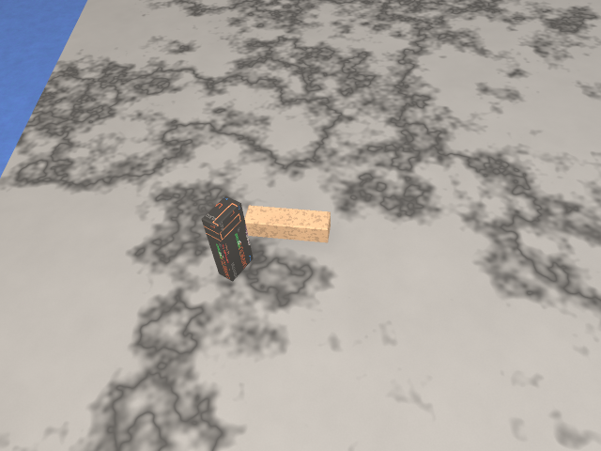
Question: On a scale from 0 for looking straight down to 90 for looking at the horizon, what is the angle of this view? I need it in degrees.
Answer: 41 degrees

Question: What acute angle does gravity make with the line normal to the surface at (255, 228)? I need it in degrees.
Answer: 89 degrees

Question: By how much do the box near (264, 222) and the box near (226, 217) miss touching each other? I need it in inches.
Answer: 0.6 in

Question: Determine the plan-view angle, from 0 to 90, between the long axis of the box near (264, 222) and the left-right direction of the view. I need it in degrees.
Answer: 9 degrees

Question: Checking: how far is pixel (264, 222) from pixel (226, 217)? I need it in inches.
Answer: 2.3 in

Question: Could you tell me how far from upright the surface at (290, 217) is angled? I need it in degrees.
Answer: 90 degrees

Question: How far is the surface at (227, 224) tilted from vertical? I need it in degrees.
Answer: 1 degree

